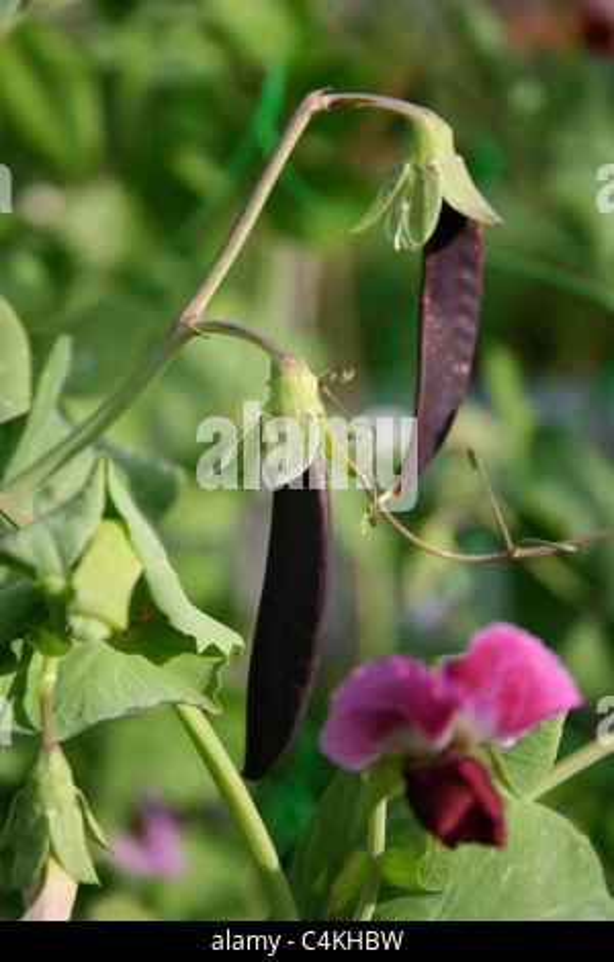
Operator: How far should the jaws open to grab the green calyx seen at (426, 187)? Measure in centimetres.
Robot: I'd put it at 2.1 cm.
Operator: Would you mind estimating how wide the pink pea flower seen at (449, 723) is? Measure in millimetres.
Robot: Something like 34 mm.
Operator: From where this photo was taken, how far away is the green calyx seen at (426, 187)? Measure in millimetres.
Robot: I'd say 334 mm.
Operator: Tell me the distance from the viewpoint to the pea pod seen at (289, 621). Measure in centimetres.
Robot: 30.9 cm, roughly.
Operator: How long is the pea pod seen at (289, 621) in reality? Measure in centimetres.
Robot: Looks like 4.9 cm.
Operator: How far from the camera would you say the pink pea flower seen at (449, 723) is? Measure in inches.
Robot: I'd say 11.5 in.
